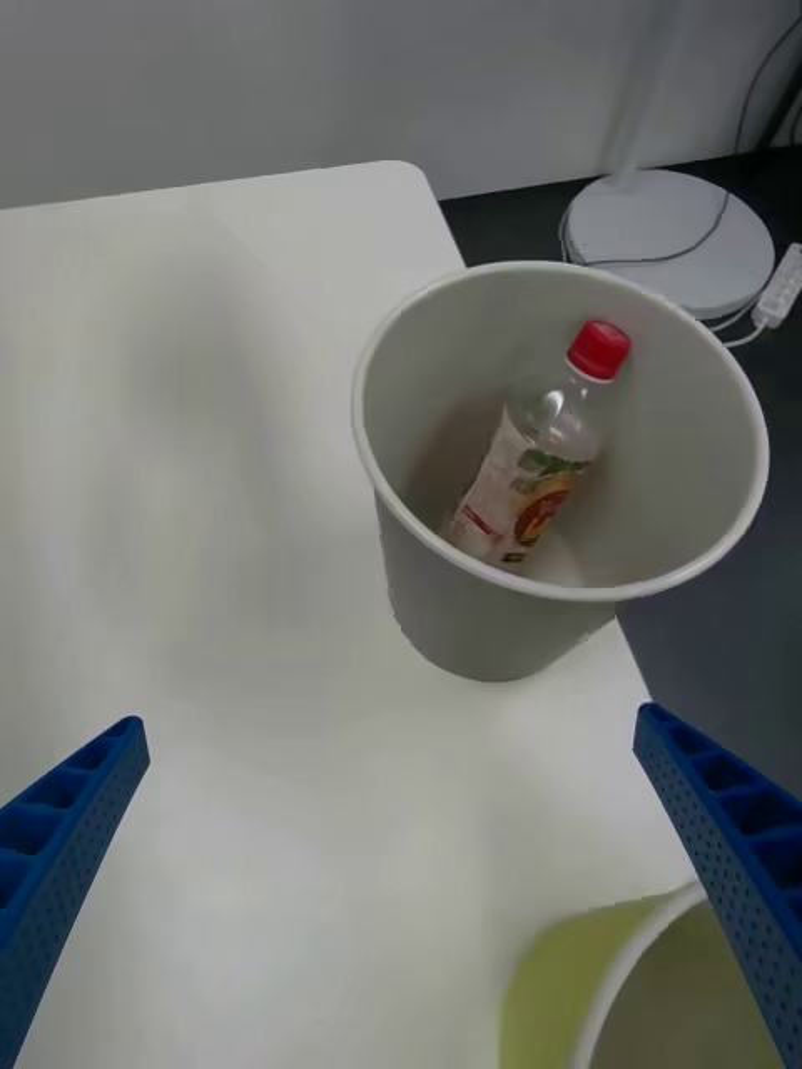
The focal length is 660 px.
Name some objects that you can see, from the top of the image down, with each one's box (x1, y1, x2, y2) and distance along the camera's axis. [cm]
1. white round lamp base: [565, 170, 775, 319]; 181.2 cm
2. gray trash bin: [353, 262, 769, 681]; 38.9 cm
3. plastic bottle: [443, 321, 630, 571]; 40.1 cm

